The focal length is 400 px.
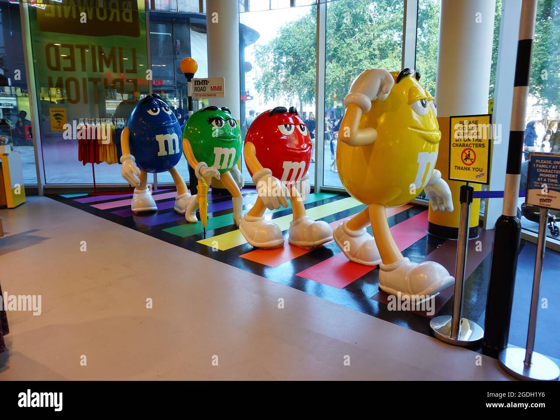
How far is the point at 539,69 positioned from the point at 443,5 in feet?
3.82

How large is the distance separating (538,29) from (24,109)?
7.52m

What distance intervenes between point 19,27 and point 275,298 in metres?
6.90

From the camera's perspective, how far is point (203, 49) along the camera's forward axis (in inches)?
298

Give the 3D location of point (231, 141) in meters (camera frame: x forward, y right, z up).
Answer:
(4.33, -0.53, 0.75)

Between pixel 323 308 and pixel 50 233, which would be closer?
pixel 323 308

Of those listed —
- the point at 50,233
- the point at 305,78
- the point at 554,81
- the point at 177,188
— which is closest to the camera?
the point at 554,81

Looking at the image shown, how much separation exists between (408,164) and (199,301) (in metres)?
1.76

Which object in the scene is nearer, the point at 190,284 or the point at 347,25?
the point at 190,284

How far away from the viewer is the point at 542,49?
13.1 feet

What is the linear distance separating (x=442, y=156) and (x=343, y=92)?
2.84m

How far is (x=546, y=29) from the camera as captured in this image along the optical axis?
3922 mm

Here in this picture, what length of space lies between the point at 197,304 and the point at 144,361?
698mm

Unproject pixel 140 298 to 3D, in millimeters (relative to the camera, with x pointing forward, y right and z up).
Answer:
(2902, -1016, -647)

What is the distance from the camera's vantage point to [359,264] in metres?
3.54

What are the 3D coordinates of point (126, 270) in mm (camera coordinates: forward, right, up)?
(3445, -1326, -521)

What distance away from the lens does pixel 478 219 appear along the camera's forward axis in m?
4.33

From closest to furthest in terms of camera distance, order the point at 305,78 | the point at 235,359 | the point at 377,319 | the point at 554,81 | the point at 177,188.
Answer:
the point at 235,359, the point at 377,319, the point at 554,81, the point at 177,188, the point at 305,78

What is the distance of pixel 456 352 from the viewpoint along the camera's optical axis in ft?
7.20

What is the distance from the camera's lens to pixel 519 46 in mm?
1973

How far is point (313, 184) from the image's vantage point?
705cm

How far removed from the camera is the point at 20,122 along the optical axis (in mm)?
6865

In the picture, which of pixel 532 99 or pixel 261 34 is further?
pixel 261 34
